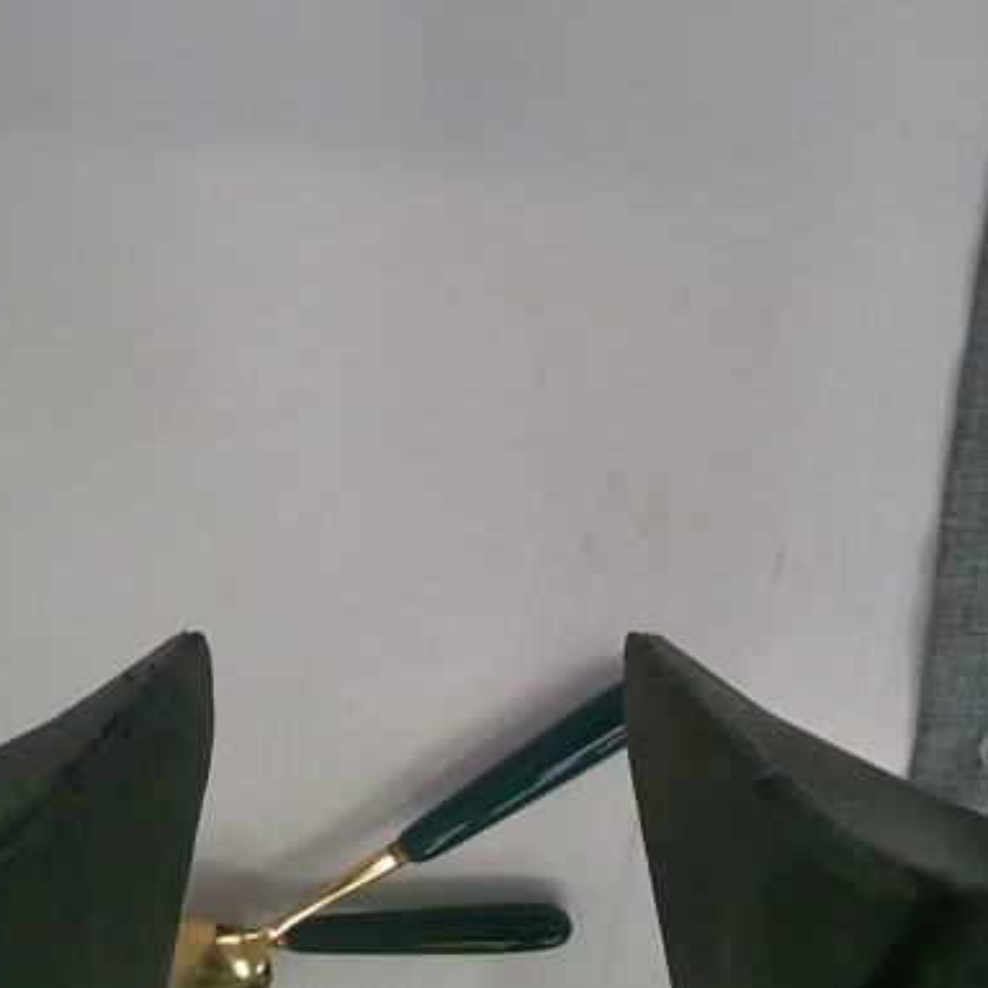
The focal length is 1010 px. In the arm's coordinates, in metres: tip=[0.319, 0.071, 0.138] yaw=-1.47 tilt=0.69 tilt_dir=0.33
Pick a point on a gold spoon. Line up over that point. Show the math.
Gold spoon: pixel (219, 968)
Spot straight below the gripper: (505, 507)
Error right in the image ≈ -0.087 m
Error up in the image ≈ -0.147 m
Image right, in the arm's axes = (cos(yaw), sin(yaw)) = (cos(-1.47), sin(-1.47)) = (0.101, -0.995)
Image up, in the arm's axes = (-sin(yaw), cos(yaw)) = (0.995, 0.101)
Move = error right × image right + error up × image up = -0.087 × (0.101, -0.995) + (-0.147) × (0.995, 0.101) = (-0.155, 0.072) m
New position = tip + move = (0.319, 0.071) + (-0.155, 0.072) = (0.164, 0.143) m
Length of the move = √((-0.155)² + 0.072²) = 0.171 m
Lined up to begin with (within 0.02 m)? 0.171 ≥ 0.02, so no
